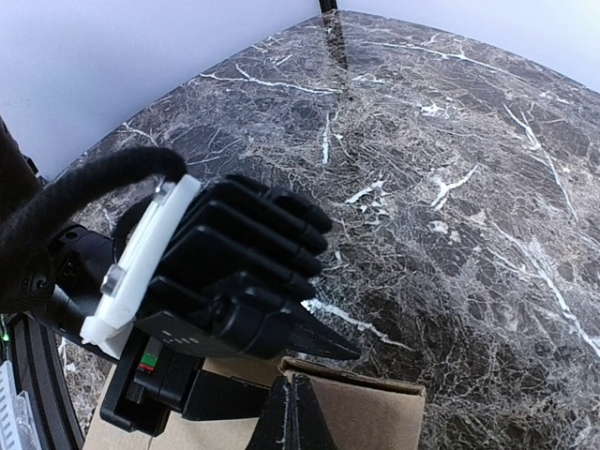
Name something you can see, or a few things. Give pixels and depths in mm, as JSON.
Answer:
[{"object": "box", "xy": [366, 412], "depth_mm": 90}]

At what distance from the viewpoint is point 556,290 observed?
17.4cm

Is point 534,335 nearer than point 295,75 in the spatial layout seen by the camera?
Yes

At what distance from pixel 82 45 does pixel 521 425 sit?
69.4 cm

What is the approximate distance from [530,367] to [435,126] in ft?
0.799

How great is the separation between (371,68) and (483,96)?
0.510 feet

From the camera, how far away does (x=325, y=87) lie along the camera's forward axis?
1.269 ft

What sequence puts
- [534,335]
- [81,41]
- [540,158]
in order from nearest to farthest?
1. [534,335]
2. [540,158]
3. [81,41]

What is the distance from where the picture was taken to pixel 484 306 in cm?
18.6

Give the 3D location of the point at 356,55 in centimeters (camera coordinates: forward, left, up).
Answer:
(42.9, -9.8, 25.5)

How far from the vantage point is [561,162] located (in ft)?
0.770

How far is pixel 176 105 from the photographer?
0.461 metres

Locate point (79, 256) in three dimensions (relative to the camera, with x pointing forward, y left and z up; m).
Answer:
(0.117, 0.091, -0.013)

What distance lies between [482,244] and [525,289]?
48 mm

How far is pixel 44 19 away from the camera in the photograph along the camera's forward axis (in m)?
0.329

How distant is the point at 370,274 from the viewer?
22.2 cm

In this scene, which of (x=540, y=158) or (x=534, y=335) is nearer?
(x=534, y=335)

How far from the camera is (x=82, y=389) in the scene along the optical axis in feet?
0.687
